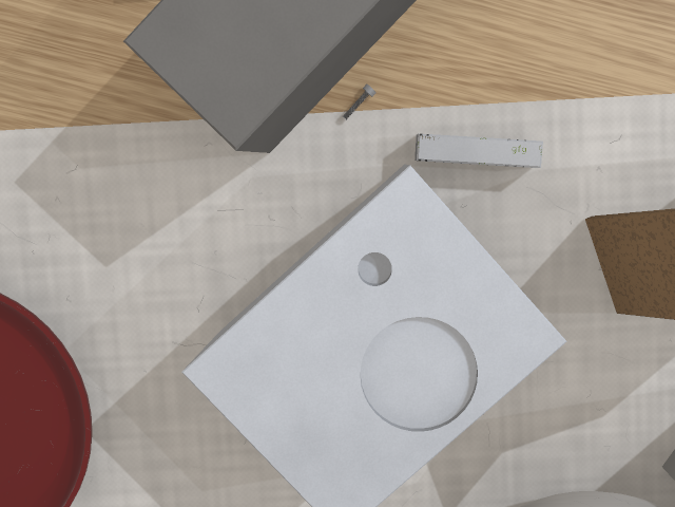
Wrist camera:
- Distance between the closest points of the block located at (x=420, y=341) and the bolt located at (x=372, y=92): 31 millimeters
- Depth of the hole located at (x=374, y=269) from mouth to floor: 6 millimeters
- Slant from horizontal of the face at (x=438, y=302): 0 degrees
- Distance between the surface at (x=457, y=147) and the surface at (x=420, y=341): 87 millimeters
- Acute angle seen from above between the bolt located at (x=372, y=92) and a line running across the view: 48 degrees
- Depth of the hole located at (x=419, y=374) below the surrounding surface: 3 millimeters
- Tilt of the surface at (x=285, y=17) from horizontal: 0 degrees
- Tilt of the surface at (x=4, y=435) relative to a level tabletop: 0 degrees
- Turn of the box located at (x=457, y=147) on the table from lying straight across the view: 3 degrees
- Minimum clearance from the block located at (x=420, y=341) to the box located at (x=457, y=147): 4 millimeters
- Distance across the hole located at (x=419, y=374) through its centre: 43 millimeters
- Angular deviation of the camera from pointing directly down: 8 degrees
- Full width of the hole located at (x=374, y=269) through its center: 12 millimeters
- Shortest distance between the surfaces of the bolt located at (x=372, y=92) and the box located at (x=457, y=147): 25 millimeters
